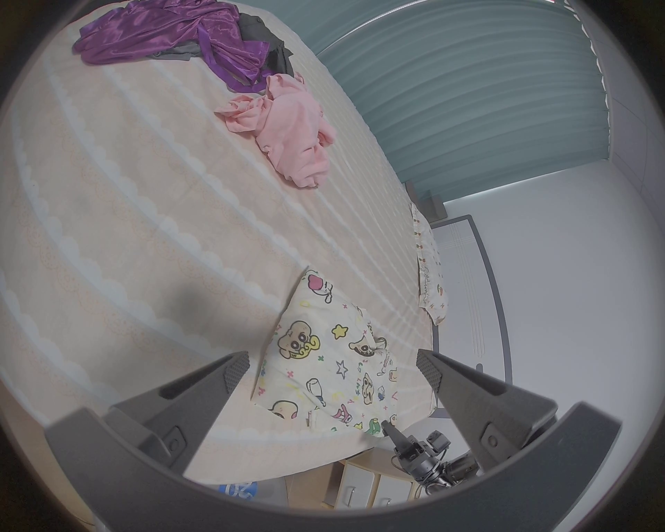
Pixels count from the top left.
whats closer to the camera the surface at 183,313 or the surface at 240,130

the surface at 183,313

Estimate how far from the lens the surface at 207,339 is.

roughly 142 mm

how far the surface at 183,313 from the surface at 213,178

roughly 155 mm

